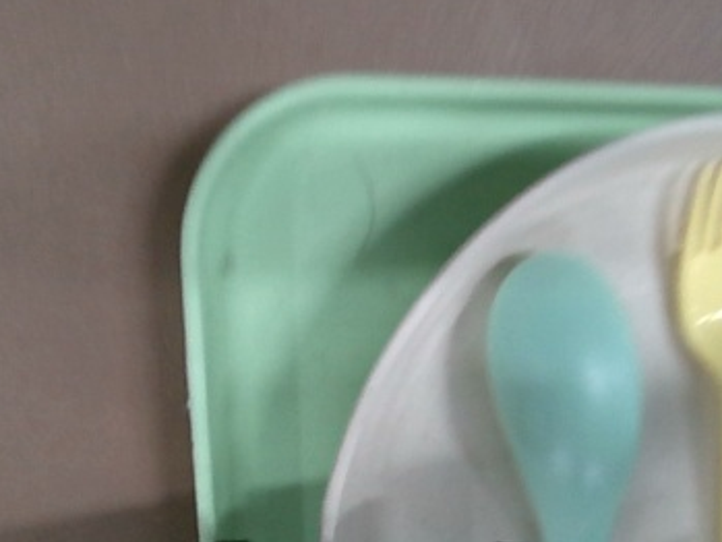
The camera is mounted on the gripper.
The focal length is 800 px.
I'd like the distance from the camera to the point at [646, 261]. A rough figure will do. 18 cm
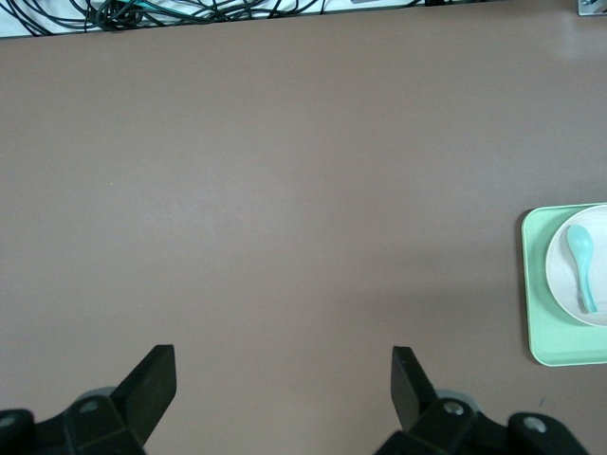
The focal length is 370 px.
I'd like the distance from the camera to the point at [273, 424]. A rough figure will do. 62 cm
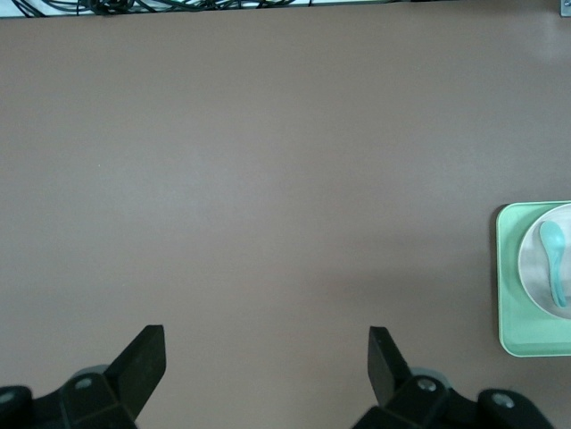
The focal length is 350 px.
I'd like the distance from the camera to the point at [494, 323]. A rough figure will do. 59 cm
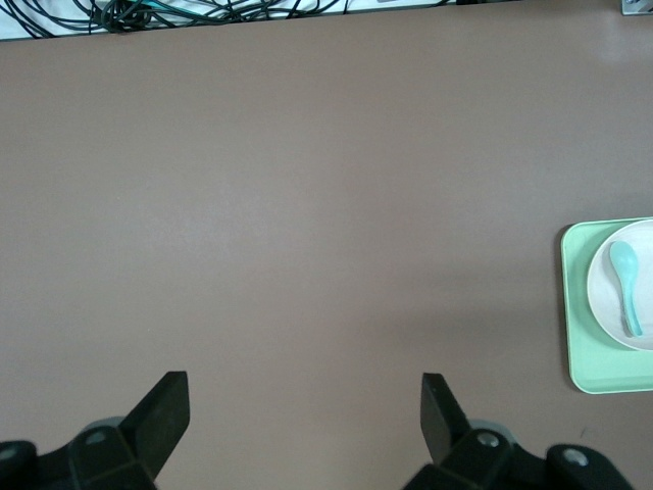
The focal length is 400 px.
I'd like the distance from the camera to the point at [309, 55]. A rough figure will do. 62 cm
